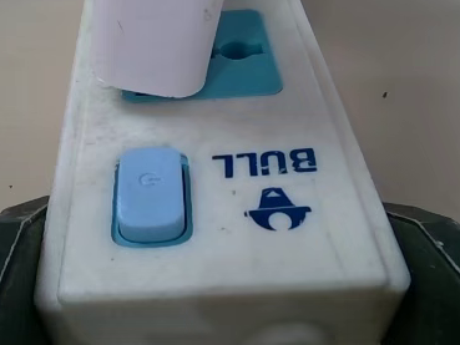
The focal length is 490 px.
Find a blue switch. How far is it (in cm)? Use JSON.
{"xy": [148, 202], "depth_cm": 7.7}
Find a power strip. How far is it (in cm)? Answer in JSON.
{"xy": [288, 262], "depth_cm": 7.1}
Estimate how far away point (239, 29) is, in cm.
11.0
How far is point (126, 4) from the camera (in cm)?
8.4
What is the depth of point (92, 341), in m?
0.076
